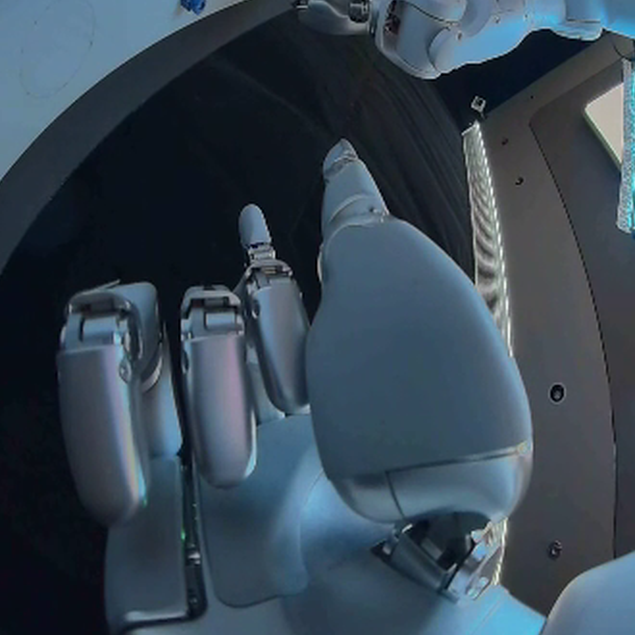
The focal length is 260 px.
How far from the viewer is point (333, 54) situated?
98.5 centimetres

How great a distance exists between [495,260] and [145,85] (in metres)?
1.941

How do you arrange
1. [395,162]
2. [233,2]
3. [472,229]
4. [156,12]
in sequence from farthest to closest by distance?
[472,229] > [395,162] > [233,2] > [156,12]

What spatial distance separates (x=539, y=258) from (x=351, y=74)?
1.420 metres

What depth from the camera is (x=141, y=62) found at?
184 mm

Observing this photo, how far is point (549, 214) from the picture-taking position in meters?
1.231

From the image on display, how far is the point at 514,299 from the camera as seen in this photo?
4.305ft

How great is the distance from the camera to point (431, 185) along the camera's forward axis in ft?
4.665

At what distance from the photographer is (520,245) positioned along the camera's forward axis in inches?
54.20

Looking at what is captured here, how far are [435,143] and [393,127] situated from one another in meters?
0.662

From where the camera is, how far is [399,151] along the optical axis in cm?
122.9

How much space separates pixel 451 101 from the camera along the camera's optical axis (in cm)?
219.7

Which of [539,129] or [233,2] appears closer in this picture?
[233,2]

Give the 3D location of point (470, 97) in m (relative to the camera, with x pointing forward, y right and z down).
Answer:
(2.068, 1.675, -1.837)

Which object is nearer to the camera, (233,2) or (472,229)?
(233,2)

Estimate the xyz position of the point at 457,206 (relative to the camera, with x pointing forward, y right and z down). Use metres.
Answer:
(1.661, 1.028, -0.620)

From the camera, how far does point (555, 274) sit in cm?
112.1

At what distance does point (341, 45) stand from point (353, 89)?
27.7 cm

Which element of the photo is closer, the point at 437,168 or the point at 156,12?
the point at 156,12

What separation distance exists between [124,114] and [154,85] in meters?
0.053

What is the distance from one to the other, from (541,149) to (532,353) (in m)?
1.350

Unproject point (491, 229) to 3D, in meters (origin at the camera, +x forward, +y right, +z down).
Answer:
(1.627, 1.303, -0.478)

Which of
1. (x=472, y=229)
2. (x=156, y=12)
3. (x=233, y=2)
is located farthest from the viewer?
(x=472, y=229)
